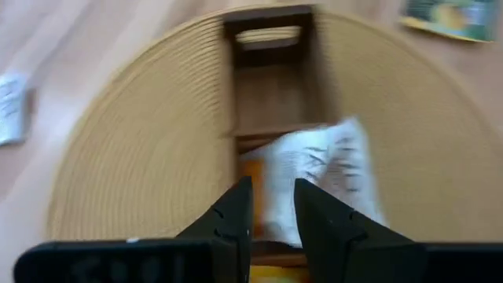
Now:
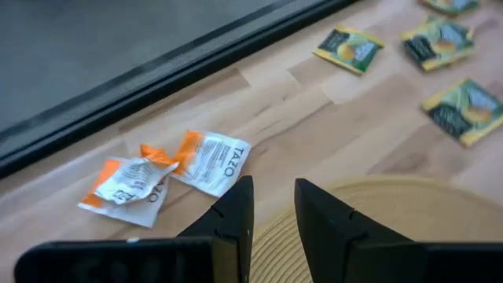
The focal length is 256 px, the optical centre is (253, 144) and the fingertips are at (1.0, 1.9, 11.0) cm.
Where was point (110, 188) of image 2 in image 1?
out of view
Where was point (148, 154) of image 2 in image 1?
out of view
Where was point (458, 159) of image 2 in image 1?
out of view
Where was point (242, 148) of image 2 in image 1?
[13, 79]
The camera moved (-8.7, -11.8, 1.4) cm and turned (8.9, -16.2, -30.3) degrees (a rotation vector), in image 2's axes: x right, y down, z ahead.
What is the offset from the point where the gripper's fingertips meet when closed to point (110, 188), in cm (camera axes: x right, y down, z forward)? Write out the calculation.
Same point in image 1: out of view, so can't triangulate
Depth by eye ≈ 26.6 cm
Right of the camera ≈ -15.1 cm
Down from the camera ≈ 4.6 cm
Offset = (right, down, depth) − fingertips = (-15.1, 4.6, 26.6) − (1.0, 1.9, 11.0) = (-16.1, 2.7, 15.6) cm
If I closed now, would that point be between the fingertips? no
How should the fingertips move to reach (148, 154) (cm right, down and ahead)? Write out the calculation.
Same point in image 1: out of view, so can't triangulate
Depth by eye ≈ 27.3 cm
Right of the camera = (x − centre x) × depth / focal length = (148 − 253) × 27.3 / 256 = -11.2 cm
Down from the camera = (y − centre y) × depth / focal length = (154 − 144) × 27.3 / 256 = 1.1 cm
Offset = (right, down, depth) − fingertips = (-11.2, 1.1, 27.3) − (1.0, 1.9, 11.0) = (-12.2, -0.8, 16.3) cm
If I closed now, would that point be between the fingertips? no
